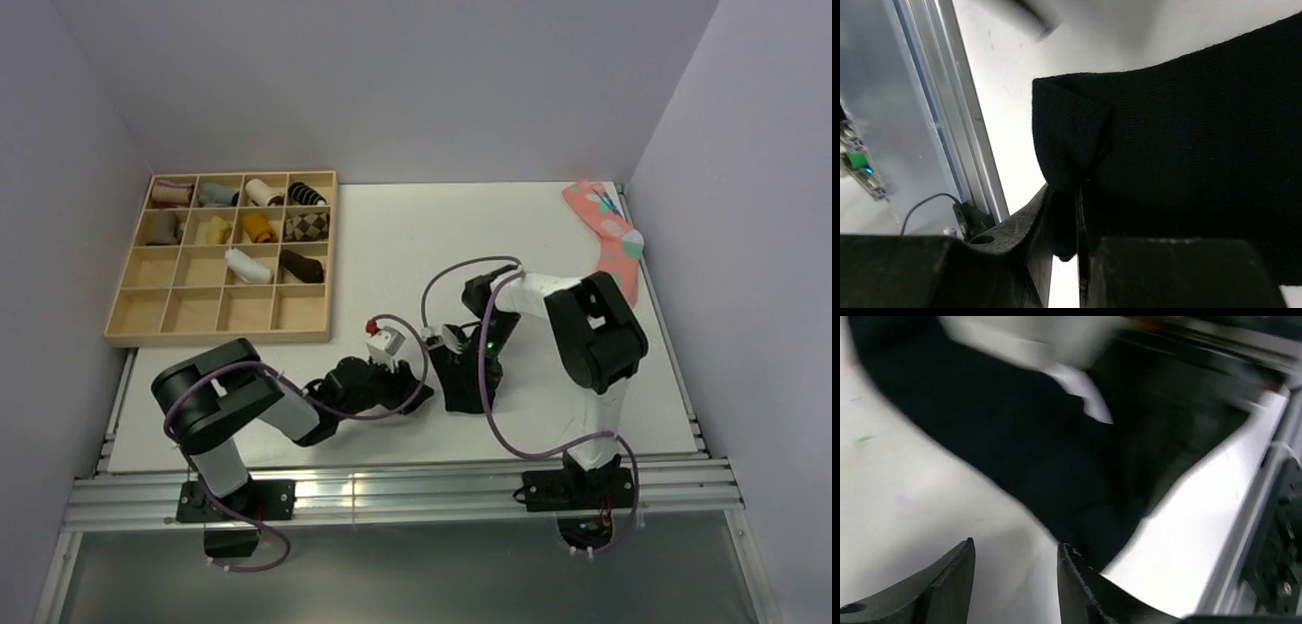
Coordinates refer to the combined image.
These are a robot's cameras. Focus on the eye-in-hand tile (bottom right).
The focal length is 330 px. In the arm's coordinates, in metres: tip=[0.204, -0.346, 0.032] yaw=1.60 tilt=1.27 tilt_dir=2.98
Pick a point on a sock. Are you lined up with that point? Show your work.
Sock: pixel (1030, 440)
Going straight down, the gripper lands at: (993, 557)
Gap right in the image ≈ 0.016 m
Gap up in the image ≈ 0.070 m
Image right, in the arm's axes = (cos(yaw), sin(yaw)) = (cos(1.60), sin(1.60)) = (-0.029, 1.000)
Image up, in the arm's axes = (-sin(yaw), cos(yaw)) = (-1.000, -0.029)
Move = gap right × image right + gap up × image up = 0.016 × (-0.029, 1.000) + 0.070 × (-1.000, -0.029) = (-0.070, 0.014) m
Goal = tip + move = (0.204, -0.346) + (-0.070, 0.014) = (0.134, -0.332) m
Distance to move = √((-0.070)² + 0.014²) = 0.071 m
Lined up (within 0.02 m)? 0.071 ≥ 0.02, so no
